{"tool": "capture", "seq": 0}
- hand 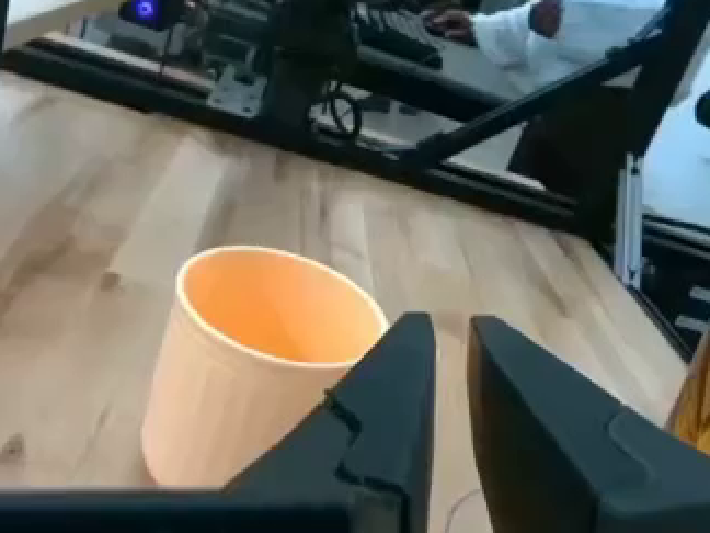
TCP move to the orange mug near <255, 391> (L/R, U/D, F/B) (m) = left by 0.06, down by 0.08, forward by 0.11
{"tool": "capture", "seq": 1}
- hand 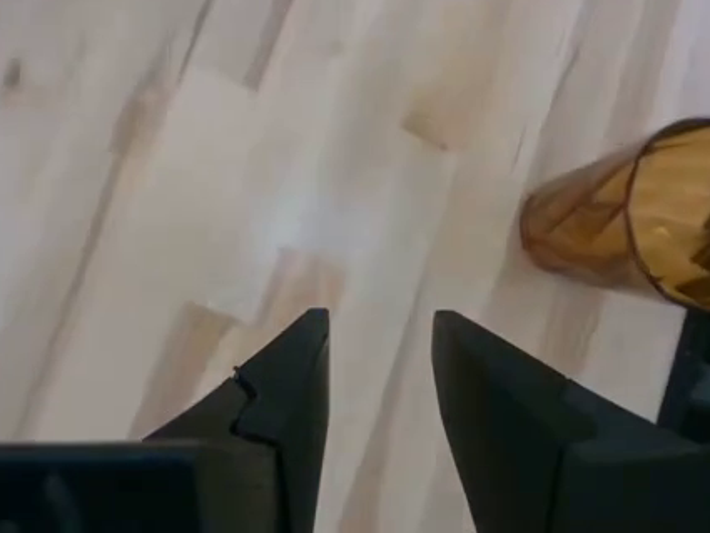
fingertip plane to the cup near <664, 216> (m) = 0.15
